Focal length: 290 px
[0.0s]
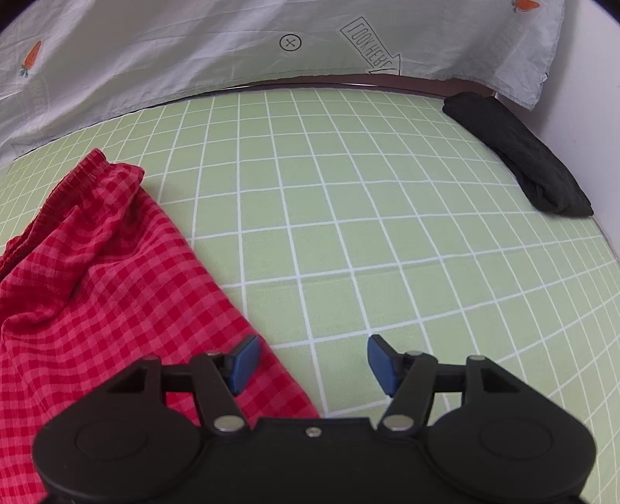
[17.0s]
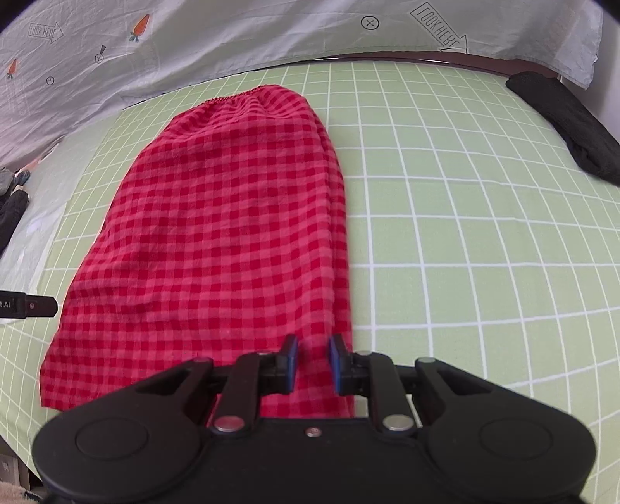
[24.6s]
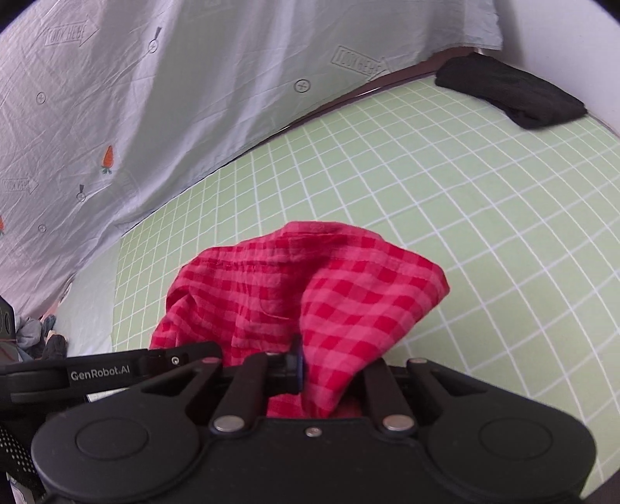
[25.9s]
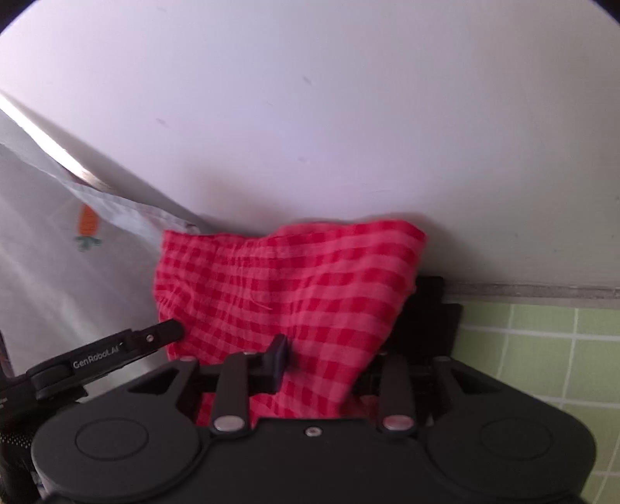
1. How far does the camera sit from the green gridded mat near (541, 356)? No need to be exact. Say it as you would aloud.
Eleven centimetres.
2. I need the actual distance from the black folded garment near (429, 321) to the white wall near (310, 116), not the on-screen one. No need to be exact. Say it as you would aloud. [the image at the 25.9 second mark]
Fourteen centimetres.
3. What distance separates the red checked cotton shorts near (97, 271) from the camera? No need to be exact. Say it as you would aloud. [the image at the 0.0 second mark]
Sixteen centimetres.
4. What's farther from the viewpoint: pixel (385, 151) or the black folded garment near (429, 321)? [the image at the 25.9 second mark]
The black folded garment near (429, 321).
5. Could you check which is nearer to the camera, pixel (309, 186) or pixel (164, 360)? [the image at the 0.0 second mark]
Pixel (164, 360).
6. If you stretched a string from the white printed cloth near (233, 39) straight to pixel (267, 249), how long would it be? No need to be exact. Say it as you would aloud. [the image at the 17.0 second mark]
Forty-seven centimetres.
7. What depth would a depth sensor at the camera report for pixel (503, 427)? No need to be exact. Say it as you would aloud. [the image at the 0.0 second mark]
Five centimetres.
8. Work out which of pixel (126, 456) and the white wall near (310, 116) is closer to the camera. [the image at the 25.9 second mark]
Pixel (126, 456).
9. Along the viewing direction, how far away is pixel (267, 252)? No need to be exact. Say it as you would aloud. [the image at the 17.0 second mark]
Twenty centimetres.
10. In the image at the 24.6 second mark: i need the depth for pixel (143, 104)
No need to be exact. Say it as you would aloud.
Forty-one centimetres.
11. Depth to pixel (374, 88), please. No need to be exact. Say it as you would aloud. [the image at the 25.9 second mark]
Eight centimetres.
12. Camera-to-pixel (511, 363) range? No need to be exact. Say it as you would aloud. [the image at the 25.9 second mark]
Twelve centimetres.
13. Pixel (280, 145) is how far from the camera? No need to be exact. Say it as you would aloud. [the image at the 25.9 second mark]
Twelve centimetres.
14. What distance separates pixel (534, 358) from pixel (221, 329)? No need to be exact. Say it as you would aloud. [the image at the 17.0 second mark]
Twenty-one centimetres.
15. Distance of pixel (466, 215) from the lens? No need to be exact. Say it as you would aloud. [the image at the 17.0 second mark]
Twenty-two centimetres.
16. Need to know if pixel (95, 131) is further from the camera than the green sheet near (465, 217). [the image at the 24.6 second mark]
Yes.
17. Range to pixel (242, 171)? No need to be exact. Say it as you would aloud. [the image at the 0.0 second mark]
Twenty-six centimetres.
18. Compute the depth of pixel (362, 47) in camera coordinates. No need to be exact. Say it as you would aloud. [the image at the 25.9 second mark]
Six centimetres.
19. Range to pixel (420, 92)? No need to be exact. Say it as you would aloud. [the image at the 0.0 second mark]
Forty-two centimetres.
